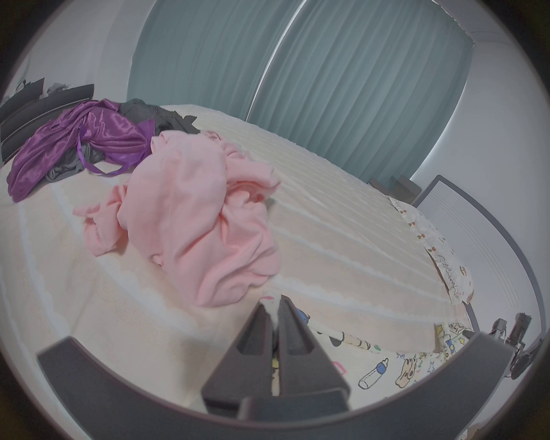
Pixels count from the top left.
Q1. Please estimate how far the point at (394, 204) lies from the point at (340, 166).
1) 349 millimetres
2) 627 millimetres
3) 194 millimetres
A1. 2)

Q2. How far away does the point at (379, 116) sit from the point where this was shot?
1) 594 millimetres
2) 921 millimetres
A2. 2)

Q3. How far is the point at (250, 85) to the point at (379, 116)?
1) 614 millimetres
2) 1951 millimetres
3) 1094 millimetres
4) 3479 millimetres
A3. 3)

